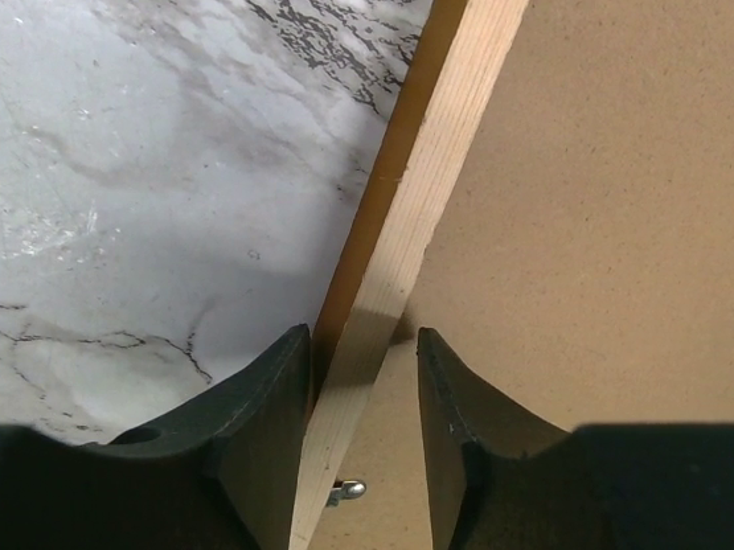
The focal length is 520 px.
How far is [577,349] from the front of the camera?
178mm

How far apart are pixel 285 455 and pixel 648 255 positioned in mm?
138

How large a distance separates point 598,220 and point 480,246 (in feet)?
0.14

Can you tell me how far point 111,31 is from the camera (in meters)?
0.11

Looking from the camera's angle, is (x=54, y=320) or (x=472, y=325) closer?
(x=54, y=320)

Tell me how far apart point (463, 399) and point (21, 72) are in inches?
4.46

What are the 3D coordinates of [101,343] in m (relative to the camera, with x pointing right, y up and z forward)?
(-0.070, -0.018, 0.138)

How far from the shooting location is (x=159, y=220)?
13.1 centimetres

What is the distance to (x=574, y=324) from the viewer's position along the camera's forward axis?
0.17 meters

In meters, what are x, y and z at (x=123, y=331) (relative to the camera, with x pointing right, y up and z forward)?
(-0.064, -0.015, 0.139)

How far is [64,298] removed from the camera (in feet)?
0.43

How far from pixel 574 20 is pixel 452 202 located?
5.8 cm

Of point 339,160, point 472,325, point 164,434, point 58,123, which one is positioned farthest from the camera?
point 472,325

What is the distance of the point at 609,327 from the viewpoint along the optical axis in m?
0.18

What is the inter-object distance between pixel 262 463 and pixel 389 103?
9.4 centimetres

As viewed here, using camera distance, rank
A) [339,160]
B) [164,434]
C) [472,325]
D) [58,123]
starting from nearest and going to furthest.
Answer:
[164,434] → [58,123] → [339,160] → [472,325]

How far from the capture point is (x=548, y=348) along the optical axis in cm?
17.5

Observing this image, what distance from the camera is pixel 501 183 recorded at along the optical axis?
0.15 metres

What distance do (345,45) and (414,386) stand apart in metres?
0.10

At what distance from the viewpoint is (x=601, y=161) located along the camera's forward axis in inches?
6.05

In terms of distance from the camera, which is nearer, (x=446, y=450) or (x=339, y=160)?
(x=446, y=450)

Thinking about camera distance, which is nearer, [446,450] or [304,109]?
[446,450]

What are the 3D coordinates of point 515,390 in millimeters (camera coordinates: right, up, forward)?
(52, -40, 178)
